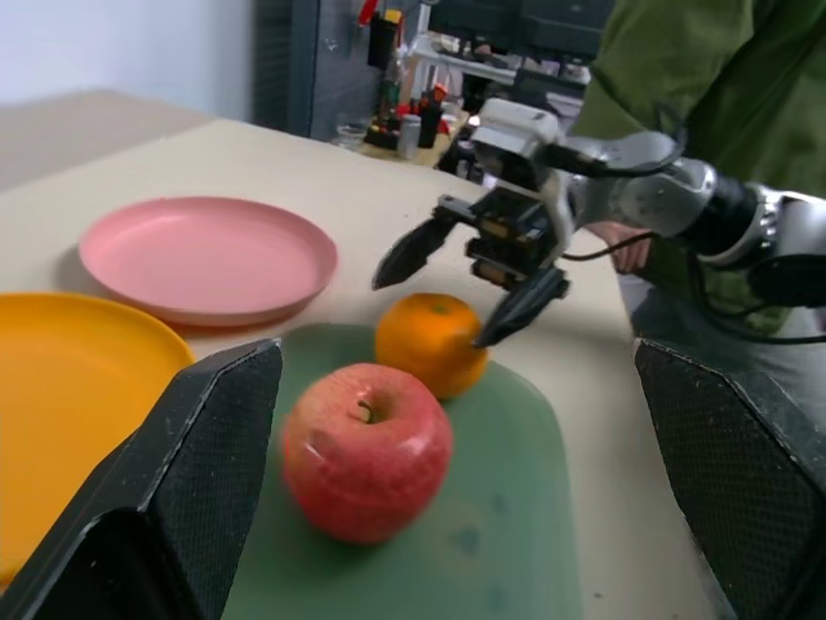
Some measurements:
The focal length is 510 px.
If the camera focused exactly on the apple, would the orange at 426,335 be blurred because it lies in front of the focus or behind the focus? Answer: behind the focus
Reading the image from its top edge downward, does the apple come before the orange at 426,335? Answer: no
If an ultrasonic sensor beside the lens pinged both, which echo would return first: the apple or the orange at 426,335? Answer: the apple
